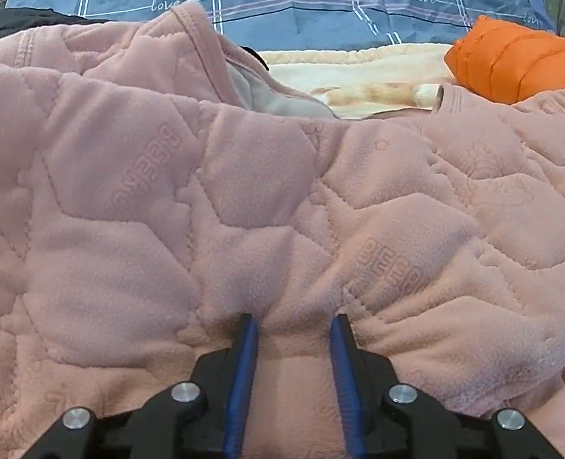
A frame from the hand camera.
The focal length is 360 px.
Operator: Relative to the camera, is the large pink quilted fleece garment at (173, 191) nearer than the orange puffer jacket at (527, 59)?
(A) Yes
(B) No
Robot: A
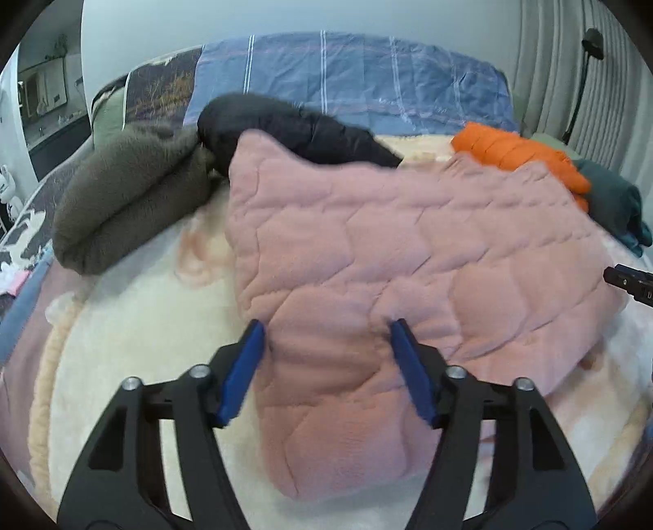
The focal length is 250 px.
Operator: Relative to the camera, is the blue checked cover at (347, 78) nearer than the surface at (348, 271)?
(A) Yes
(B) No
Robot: B
